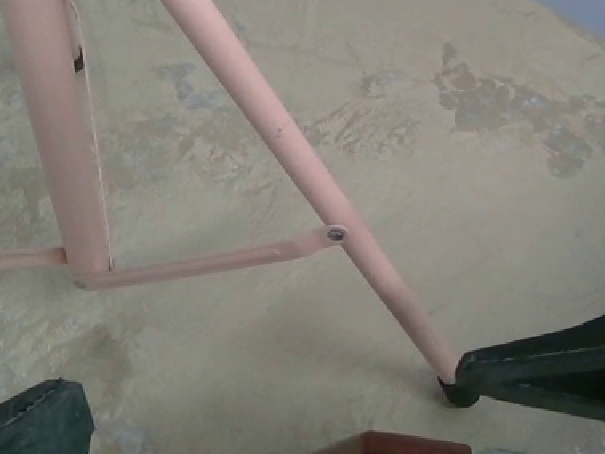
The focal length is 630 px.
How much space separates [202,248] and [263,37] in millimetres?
225

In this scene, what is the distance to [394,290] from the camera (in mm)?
282

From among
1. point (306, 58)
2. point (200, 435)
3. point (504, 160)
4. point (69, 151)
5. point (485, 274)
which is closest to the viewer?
point (69, 151)

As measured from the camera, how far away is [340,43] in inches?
21.34

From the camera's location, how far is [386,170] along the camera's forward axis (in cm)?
45.5

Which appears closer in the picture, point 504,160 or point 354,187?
point 354,187

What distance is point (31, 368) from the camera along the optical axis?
0.34 metres

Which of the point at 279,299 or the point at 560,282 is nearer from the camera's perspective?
the point at 279,299

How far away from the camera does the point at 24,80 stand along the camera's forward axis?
8.90 inches

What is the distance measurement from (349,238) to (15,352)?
19.7 cm

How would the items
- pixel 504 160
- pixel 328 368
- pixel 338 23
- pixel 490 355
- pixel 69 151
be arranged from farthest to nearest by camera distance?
pixel 338 23 > pixel 504 160 > pixel 328 368 > pixel 69 151 > pixel 490 355

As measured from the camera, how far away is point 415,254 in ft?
1.35

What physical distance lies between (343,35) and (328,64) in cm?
4.7

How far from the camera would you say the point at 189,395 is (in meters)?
0.34

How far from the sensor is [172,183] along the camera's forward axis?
1.386 ft

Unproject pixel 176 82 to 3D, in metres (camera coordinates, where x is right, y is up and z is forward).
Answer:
(-0.095, 0.111, 0.484)

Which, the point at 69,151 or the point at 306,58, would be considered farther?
the point at 306,58

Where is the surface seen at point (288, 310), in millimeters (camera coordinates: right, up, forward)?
(-7, -49, 376)

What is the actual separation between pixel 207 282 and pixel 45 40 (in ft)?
0.64

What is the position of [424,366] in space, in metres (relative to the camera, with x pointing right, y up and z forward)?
(0.072, -0.081, 0.363)

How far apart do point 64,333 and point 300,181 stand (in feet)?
0.61

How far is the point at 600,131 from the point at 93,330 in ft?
1.41

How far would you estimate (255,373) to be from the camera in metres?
0.35
